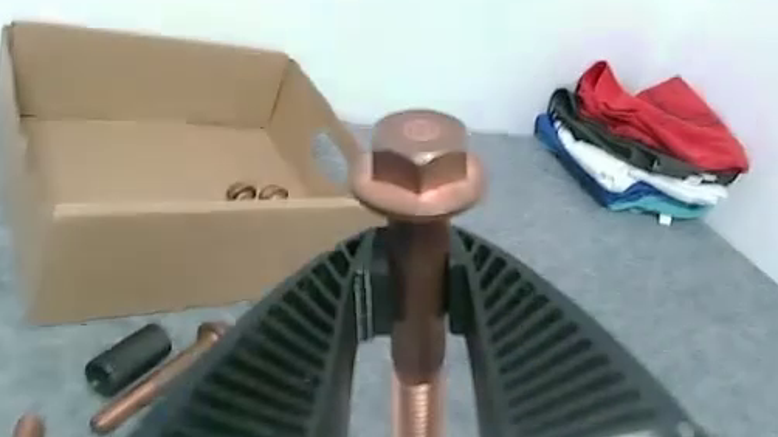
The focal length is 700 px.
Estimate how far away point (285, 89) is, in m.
0.540
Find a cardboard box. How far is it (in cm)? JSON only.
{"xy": [129, 130], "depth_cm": 48.2}
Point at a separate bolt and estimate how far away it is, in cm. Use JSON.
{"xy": [115, 414], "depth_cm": 29.8}
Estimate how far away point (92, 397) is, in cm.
30.7
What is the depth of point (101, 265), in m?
0.325
